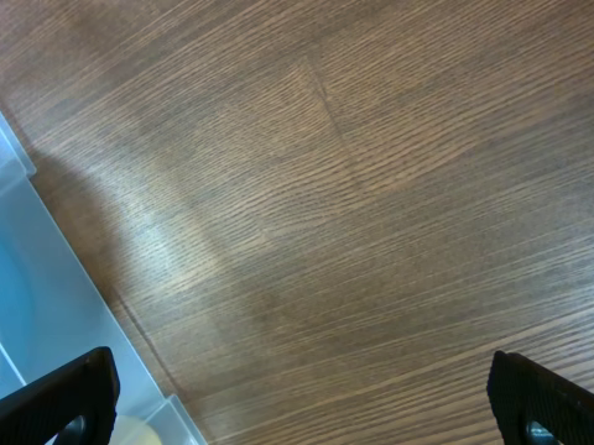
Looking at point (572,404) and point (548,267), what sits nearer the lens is point (572,404).
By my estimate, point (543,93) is 226 millimetres from the camera.
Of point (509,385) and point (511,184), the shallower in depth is point (509,385).
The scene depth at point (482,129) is 237 millimetres.
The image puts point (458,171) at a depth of 244 millimetres.
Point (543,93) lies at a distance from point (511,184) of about 55 millimetres.
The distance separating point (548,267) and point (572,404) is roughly 207 millimetres.
